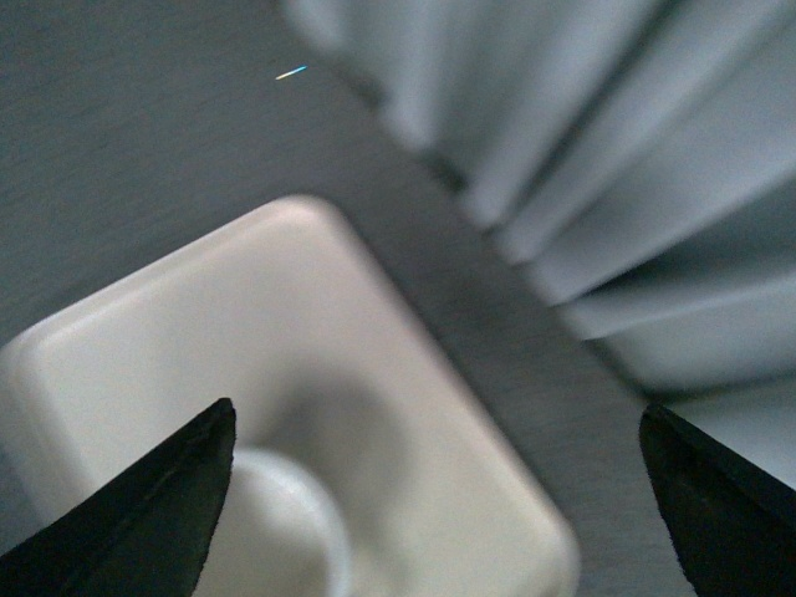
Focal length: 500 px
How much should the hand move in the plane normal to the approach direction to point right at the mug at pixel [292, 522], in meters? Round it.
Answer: Left: 0.07 m, then down: 0.17 m.
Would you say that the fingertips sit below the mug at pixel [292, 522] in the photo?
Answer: No.
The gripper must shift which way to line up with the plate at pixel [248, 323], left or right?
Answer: Left.
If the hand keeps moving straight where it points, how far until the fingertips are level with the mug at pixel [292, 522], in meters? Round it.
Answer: Approximately 0.10 m.
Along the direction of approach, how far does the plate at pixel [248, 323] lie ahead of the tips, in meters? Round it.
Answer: Approximately 0.18 m.
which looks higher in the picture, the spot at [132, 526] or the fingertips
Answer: The fingertips.
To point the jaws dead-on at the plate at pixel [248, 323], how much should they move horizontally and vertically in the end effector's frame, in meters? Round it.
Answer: Left: 0.10 m, then down: 0.09 m.
